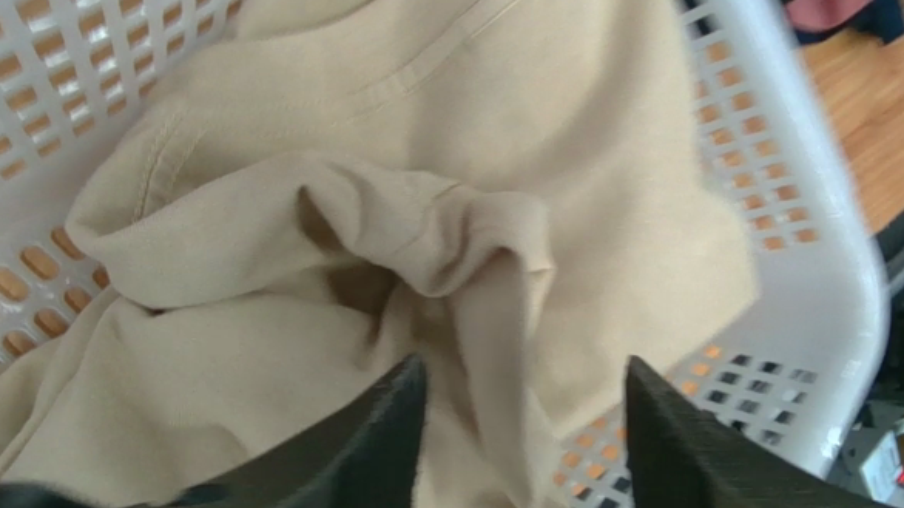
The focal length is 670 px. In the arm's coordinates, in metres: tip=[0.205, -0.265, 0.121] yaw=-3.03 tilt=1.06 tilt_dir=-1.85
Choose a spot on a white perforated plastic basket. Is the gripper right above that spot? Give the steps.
White perforated plastic basket: pixel (36, 10)
Where the gripper would land: (512, 368)
Error right in the picture ≈ -0.093 m
Error up in the picture ≈ 0.070 m
Picture right, in the arm's axes = (cos(yaw), sin(yaw)) = (cos(-3.03), sin(-3.03)) = (-0.994, -0.111)
Picture up, in the arm's axes = (-sin(yaw), cos(yaw)) = (0.111, -0.994)
Move = error right × picture right + error up × picture up = -0.093 × (-0.994, -0.111) + 0.070 × (0.111, -0.994) = (0.100, -0.059) m
Target = tip + move = (0.205, -0.265) + (0.100, -0.059) = (0.305, -0.324) m
Length of the move = √(0.100² + (-0.059)²) = 0.116 m
Lined up (within 0.02 m)? 0.116 ≥ 0.02, so no
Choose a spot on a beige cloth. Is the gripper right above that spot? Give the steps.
Beige cloth: pixel (397, 181)
Where the gripper would land: (512, 368)
Error right in the picture ≈ -0.020 m
Error up in the picture ≈ 0.045 m
Picture right, in the arm's axes = (cos(yaw), sin(yaw)) = (cos(-3.03), sin(-3.03)) = (-0.994, -0.111)
Picture up, in the arm's axes = (-sin(yaw), cos(yaw)) = (0.111, -0.994)
Move = error right × picture right + error up × picture up = -0.020 × (-0.994, -0.111) + 0.045 × (0.111, -0.994) = (0.025, -0.043) m
Target = tip + move = (0.205, -0.265) + (0.025, -0.043) = (0.230, -0.308) m
Length of the move = √(0.025² + (-0.043)²) = 0.050 m
Lined up (within 0.02 m)? 0.050 ≥ 0.02, so no
